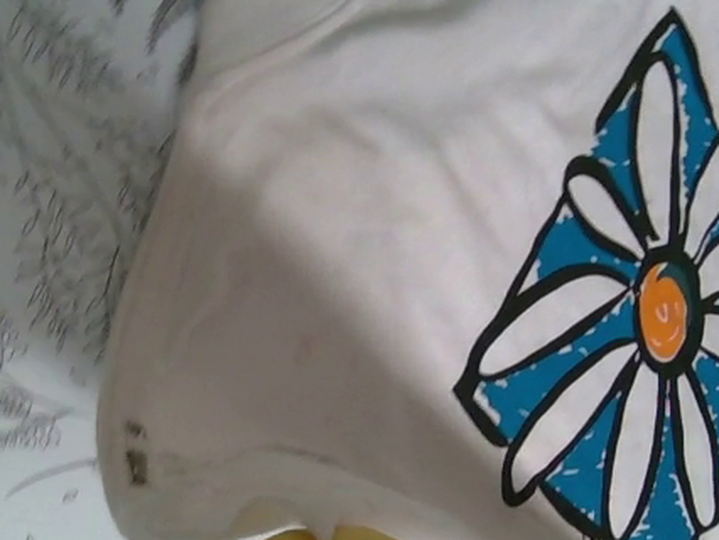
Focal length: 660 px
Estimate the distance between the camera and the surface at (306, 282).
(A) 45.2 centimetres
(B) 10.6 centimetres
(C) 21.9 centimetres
(C) 21.9 centimetres
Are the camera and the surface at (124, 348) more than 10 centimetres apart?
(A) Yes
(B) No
(A) Yes
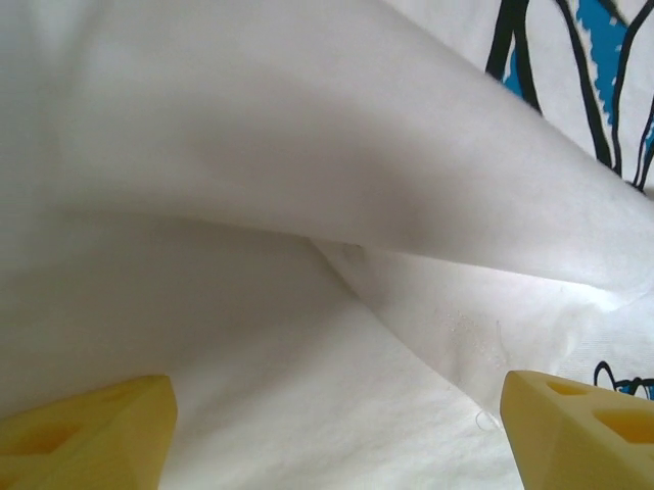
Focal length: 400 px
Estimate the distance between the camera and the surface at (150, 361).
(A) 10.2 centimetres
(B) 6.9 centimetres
(A) 10.2 centimetres
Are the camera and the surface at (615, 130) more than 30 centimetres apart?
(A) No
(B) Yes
(A) No
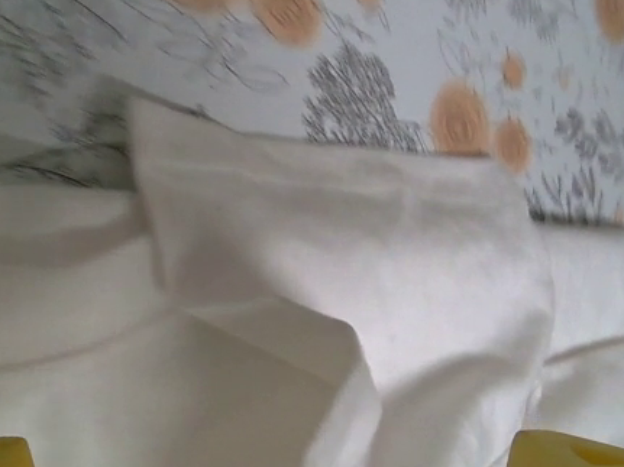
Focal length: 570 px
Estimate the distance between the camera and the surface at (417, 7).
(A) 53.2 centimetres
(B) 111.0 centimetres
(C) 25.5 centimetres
(C) 25.5 centimetres
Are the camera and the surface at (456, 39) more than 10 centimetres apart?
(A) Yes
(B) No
(A) Yes
